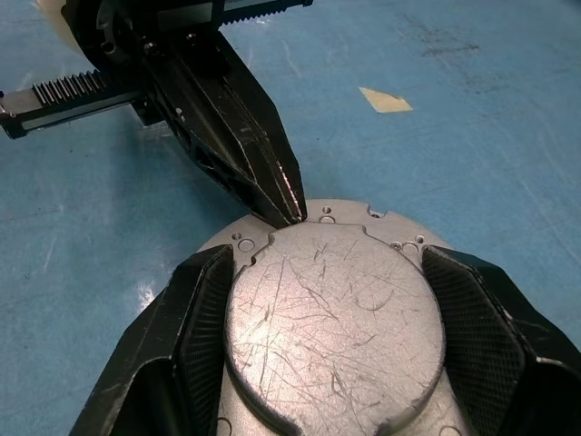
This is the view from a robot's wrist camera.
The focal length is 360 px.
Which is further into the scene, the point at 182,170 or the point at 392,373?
point at 182,170
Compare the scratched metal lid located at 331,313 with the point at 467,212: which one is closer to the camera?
scratched metal lid located at 331,313
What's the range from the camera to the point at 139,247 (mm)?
154
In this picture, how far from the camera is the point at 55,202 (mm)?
166
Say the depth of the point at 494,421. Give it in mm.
67
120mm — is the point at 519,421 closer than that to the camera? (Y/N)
Y
